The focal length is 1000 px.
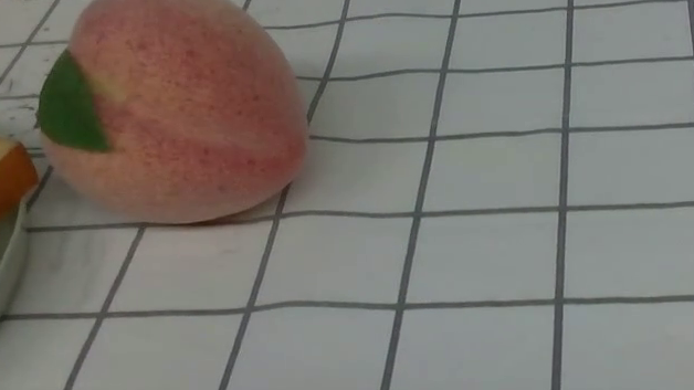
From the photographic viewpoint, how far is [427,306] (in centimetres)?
29.5

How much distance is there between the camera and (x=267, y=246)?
331 millimetres

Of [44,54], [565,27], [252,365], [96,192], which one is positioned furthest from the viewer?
[44,54]

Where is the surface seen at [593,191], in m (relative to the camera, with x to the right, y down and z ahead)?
(0.079, -0.001, 0.315)

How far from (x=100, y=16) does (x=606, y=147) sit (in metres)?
0.164

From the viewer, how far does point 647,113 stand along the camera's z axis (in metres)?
0.338

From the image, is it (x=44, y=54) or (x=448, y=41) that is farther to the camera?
(x=44, y=54)

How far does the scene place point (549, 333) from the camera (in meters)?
0.276

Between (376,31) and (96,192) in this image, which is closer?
(96,192)

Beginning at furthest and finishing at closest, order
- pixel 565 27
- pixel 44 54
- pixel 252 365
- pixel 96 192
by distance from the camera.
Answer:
pixel 44 54
pixel 565 27
pixel 96 192
pixel 252 365

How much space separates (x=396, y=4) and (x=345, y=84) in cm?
5.6

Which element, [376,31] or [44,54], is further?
[44,54]

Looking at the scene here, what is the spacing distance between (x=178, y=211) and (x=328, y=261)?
4.9 cm

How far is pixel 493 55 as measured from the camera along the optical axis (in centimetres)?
38.3

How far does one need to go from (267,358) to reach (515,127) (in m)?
0.120

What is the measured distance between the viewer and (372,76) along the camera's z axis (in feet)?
1.282

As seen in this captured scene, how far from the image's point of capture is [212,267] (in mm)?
329

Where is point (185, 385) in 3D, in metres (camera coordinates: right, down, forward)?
(-0.046, 0.055, 0.295)

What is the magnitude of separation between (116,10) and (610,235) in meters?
0.162

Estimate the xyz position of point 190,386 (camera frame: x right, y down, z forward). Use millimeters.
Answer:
(-44, 55, 295)

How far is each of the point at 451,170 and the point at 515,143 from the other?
0.081ft

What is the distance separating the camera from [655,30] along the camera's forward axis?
1.222 ft

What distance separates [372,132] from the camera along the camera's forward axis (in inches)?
14.37
